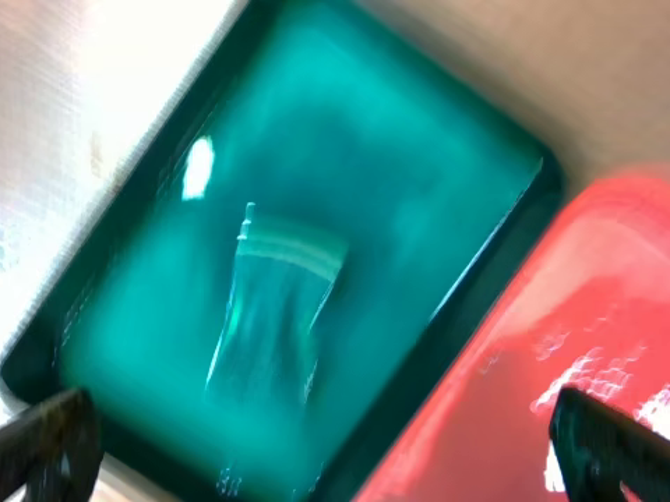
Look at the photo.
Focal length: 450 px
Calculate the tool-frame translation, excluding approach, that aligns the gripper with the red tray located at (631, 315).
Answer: 7.2 inches to the right; 3.2 inches down
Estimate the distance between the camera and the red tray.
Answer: about 10.6 inches
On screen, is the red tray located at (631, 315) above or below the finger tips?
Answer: above
